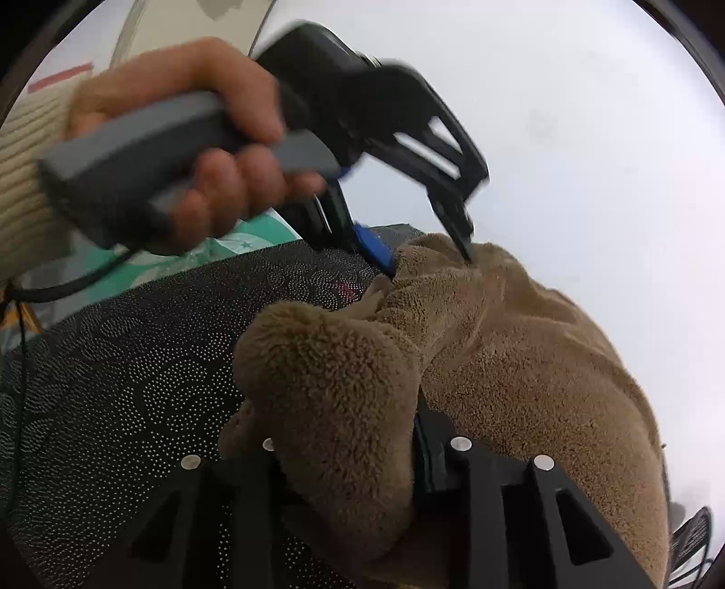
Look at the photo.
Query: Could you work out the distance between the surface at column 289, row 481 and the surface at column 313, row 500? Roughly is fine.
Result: It comes to 1 centimetre.
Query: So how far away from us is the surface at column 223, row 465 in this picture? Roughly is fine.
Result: The depth is 7 centimetres.
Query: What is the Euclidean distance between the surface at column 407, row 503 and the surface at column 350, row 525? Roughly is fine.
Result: Approximately 2 centimetres.
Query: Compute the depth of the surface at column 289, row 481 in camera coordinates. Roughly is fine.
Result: 7 centimetres, roughly.
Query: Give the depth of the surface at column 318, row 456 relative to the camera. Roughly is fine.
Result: Its depth is about 6 centimetres.
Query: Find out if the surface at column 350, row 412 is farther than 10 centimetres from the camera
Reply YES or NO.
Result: NO
